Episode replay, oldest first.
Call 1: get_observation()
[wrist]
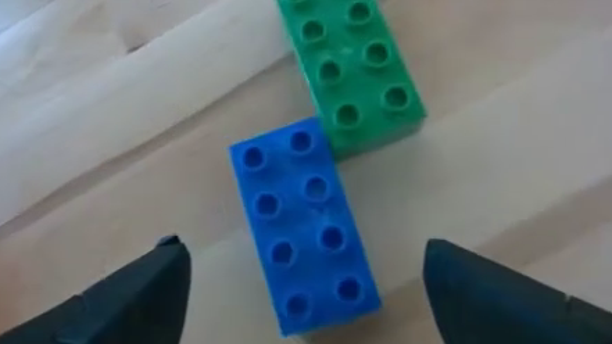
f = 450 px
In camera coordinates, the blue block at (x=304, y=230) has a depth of 140 millimetres.
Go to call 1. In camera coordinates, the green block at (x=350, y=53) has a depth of 151 millimetres.
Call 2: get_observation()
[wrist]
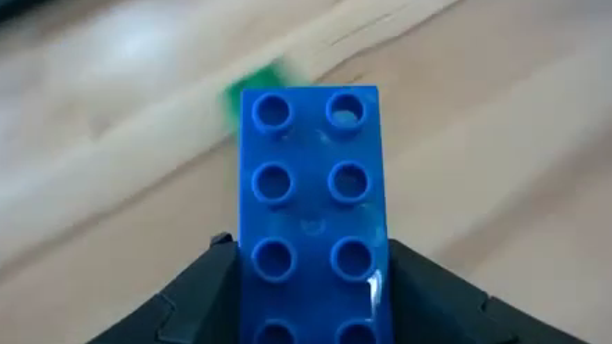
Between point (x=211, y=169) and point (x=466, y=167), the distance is 114 millimetres.
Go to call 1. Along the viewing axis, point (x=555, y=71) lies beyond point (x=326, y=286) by 25 millimetres.
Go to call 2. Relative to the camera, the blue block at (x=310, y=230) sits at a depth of 93 millimetres.
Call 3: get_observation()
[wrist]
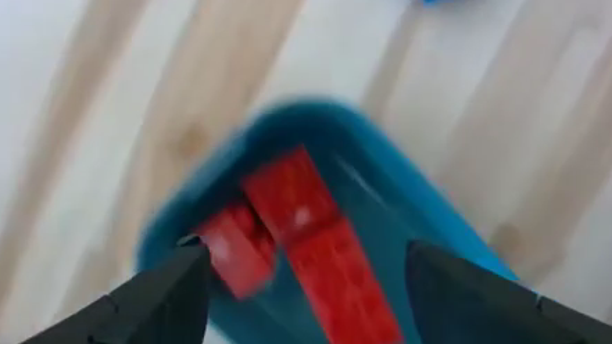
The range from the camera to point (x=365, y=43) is 205 millimetres.
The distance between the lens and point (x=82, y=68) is 195 millimetres.
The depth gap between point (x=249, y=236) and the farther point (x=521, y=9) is 30 millimetres.
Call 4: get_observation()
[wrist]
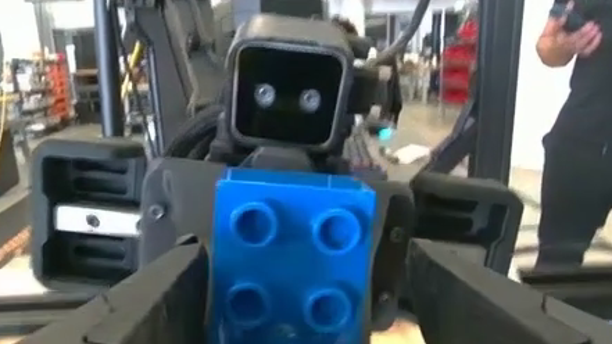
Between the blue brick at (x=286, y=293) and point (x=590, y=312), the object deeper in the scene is point (x=590, y=312).
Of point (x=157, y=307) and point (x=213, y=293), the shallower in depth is point (x=157, y=307).
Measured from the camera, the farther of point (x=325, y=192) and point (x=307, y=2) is point (x=307, y=2).
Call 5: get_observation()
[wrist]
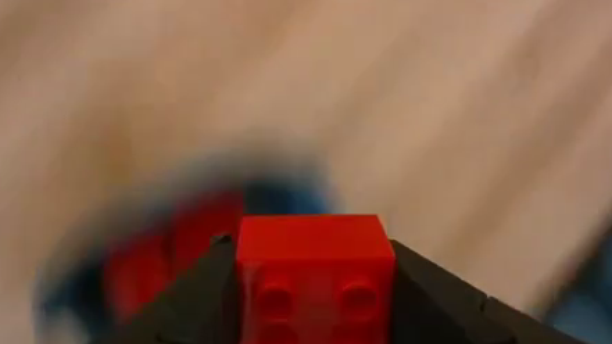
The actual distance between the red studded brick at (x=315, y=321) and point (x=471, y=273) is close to 203 millimetres.
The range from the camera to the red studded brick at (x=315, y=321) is 86 millimetres.
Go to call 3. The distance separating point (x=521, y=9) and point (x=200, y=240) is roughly 173 millimetres.
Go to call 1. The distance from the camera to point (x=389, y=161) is 161 millimetres.
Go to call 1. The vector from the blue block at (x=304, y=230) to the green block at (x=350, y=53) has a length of 60 millimetres.
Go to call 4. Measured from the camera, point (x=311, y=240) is 91 millimetres away.
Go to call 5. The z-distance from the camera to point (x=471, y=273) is 264 millimetres.
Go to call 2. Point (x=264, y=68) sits 229 millimetres from the camera.
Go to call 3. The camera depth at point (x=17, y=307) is 211 millimetres.
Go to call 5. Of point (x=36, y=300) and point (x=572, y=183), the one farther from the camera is point (x=572, y=183).
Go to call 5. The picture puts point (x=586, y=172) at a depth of 287 millimetres.
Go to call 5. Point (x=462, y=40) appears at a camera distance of 239 millimetres.
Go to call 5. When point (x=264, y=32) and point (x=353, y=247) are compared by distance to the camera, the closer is point (x=353, y=247).
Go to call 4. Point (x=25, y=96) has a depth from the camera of 4379 millimetres.
